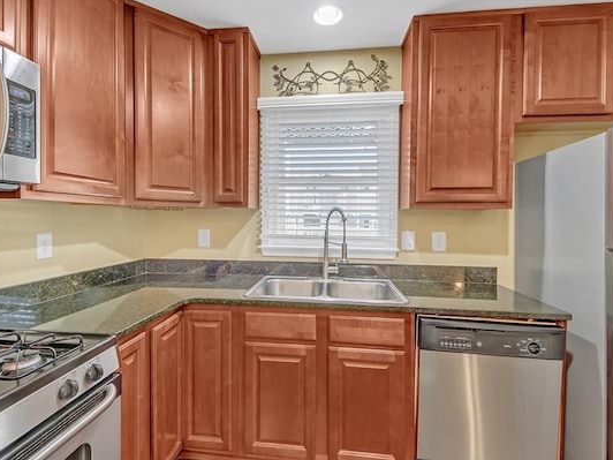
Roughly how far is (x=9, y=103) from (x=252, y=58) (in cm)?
143

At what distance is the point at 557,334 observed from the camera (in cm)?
159

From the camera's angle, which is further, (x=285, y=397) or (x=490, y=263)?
(x=490, y=263)

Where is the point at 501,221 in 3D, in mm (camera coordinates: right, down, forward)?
(1192, -50, 2218)

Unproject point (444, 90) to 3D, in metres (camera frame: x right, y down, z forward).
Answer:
(0.74, -0.75, 1.94)

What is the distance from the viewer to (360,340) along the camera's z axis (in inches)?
68.1

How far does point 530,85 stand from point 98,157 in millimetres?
2170

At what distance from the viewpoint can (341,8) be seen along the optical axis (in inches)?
73.3

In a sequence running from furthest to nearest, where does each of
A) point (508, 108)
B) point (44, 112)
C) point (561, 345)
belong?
1. point (508, 108)
2. point (561, 345)
3. point (44, 112)

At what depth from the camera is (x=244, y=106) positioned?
83.1 inches

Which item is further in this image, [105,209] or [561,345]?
[105,209]

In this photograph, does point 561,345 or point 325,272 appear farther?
point 325,272

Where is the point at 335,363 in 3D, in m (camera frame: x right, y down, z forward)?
(0.14, 0.65, 1.75)

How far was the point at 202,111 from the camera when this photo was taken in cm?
206

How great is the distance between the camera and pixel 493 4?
185cm

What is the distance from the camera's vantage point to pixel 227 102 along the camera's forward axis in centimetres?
211

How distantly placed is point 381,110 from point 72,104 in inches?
66.0

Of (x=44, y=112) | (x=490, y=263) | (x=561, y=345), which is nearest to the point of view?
(x=44, y=112)

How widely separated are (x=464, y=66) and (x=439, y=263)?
3.74 ft

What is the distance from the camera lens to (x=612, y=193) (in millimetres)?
1401

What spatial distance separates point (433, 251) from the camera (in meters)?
2.28

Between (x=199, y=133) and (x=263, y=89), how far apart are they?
2.02 ft

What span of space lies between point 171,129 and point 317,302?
48.4 inches
